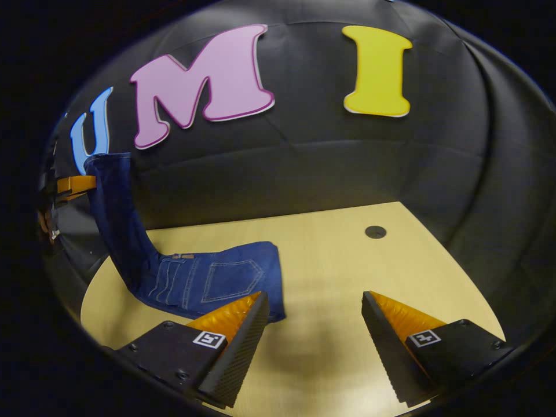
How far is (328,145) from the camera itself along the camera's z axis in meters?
0.389

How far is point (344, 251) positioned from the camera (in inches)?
14.64

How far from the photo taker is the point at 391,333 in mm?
65

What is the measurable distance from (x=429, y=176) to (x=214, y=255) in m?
0.616

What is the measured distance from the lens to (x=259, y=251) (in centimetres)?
40.3

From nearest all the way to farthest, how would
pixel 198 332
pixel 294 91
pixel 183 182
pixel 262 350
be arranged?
1. pixel 198 332
2. pixel 262 350
3. pixel 294 91
4. pixel 183 182

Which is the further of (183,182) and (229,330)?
(183,182)

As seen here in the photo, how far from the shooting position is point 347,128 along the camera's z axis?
357mm

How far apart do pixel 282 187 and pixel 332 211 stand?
6.56 inches

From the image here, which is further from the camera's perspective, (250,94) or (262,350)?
(250,94)

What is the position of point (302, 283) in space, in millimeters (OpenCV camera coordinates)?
(43, 161, 324)

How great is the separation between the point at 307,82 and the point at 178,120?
30.0 centimetres

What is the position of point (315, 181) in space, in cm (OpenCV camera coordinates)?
(9.5, -7.8, 45.8)

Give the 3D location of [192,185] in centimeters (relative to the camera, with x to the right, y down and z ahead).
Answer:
(-23.7, -7.3, 47.0)

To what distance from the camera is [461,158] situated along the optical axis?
299mm

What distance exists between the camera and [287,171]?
44.0cm

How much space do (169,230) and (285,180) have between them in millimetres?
472

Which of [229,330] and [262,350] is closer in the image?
[229,330]

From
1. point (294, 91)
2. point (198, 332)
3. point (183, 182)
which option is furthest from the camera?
point (183, 182)

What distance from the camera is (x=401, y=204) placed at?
18.45 inches

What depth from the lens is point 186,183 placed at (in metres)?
0.465

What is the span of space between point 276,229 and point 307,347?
0.348 meters

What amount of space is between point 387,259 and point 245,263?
29.4 centimetres
